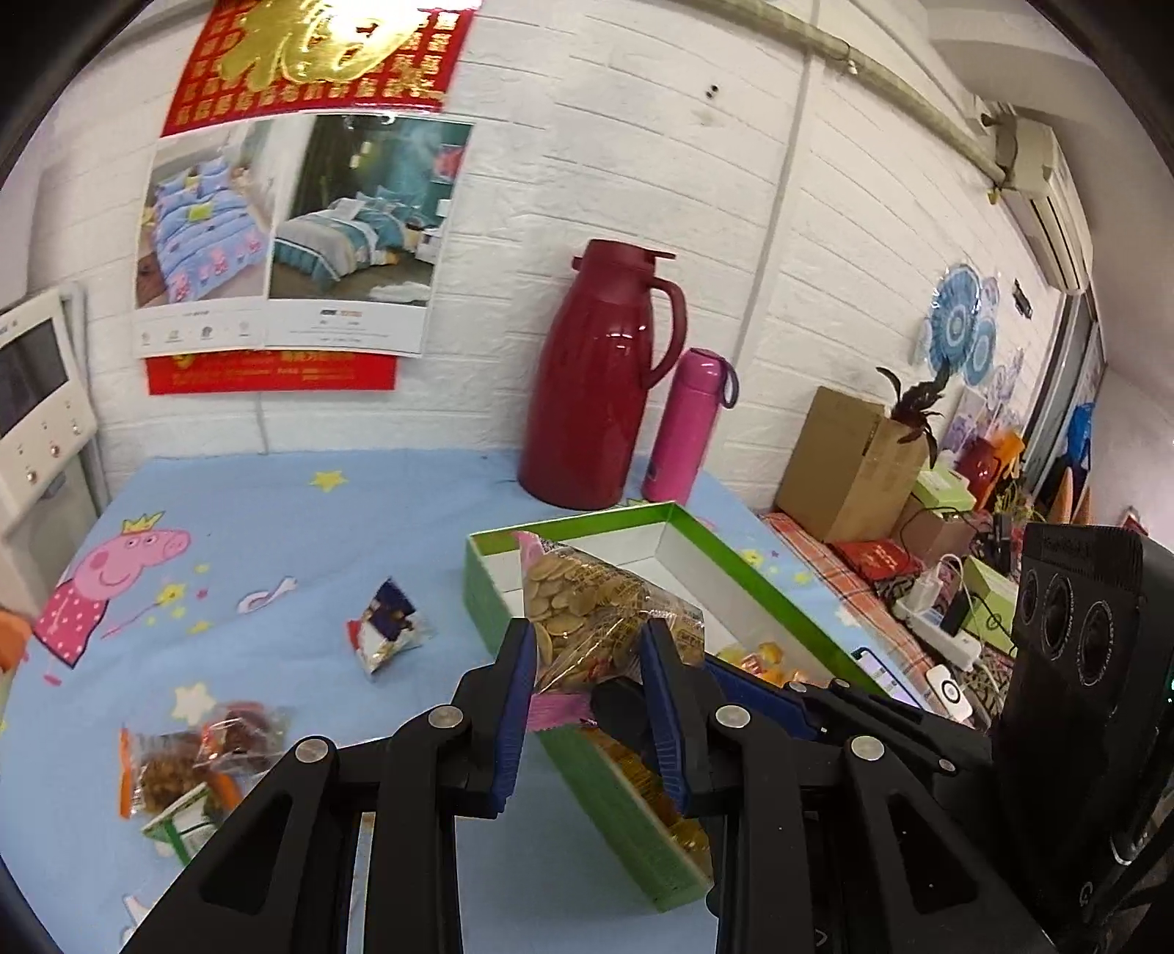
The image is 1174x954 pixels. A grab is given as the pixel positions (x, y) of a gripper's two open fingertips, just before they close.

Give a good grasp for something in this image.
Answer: [[346, 613], [424, 638]]

